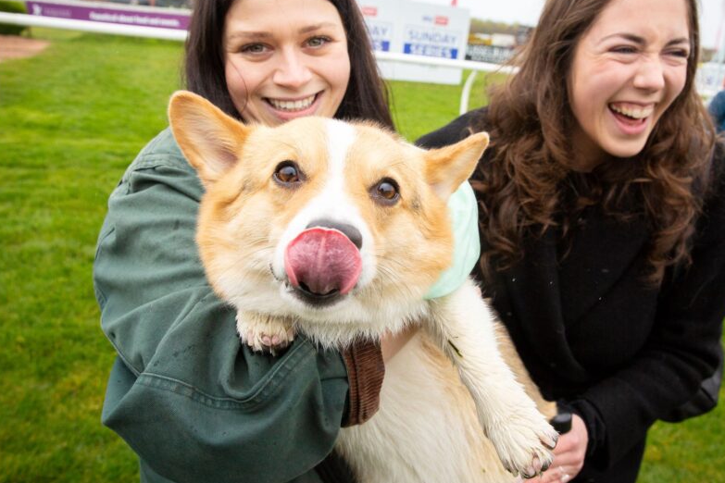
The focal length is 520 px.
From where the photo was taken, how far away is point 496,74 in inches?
117

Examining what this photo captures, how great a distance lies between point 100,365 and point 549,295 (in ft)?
12.4

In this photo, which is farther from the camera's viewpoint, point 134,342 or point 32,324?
point 32,324

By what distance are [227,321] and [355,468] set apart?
107cm

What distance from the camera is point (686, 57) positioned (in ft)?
7.51

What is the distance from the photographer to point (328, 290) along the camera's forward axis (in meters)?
1.40

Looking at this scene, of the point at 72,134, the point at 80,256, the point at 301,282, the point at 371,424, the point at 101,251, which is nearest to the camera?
the point at 301,282

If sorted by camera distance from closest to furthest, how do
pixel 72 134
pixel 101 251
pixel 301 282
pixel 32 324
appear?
pixel 301 282, pixel 101 251, pixel 32 324, pixel 72 134

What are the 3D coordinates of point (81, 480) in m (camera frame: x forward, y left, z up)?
(3.58, 1.78, -1.52)

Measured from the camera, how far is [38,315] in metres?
5.02

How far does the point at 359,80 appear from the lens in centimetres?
274

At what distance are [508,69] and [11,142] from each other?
30.3 feet

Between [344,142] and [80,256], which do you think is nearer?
[344,142]

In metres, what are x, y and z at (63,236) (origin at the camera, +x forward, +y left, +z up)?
(6.44, 3.49, 0.07)

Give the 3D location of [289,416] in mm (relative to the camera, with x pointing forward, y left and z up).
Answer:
(1388, 184, -450)

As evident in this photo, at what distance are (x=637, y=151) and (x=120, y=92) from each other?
14.3 metres

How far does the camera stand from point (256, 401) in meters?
1.37

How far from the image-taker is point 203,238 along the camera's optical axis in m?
1.79

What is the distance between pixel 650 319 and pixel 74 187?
7733 millimetres

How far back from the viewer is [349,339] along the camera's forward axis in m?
1.77

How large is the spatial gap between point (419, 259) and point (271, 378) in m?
0.68

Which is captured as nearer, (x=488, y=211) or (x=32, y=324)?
(x=488, y=211)

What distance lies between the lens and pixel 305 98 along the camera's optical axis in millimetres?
2334
